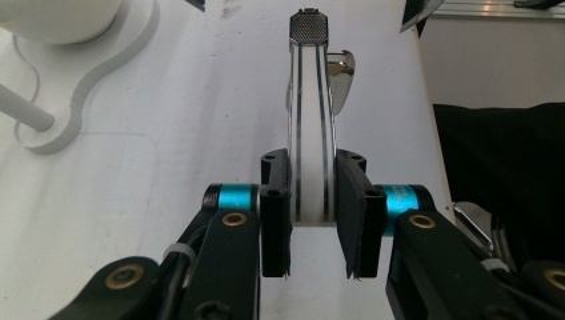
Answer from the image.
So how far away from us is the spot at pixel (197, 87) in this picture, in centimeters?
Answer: The spot at pixel (197, 87) sits about 30.8 cm away.
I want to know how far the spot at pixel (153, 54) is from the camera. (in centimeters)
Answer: It's about 33.0 cm away.
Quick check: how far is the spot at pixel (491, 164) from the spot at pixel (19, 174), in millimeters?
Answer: The distance is about 534 mm.
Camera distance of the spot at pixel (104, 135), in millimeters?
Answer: Depth: 293 mm.
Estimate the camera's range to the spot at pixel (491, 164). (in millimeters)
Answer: Approximately 368 mm.
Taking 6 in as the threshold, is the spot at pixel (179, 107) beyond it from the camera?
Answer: yes
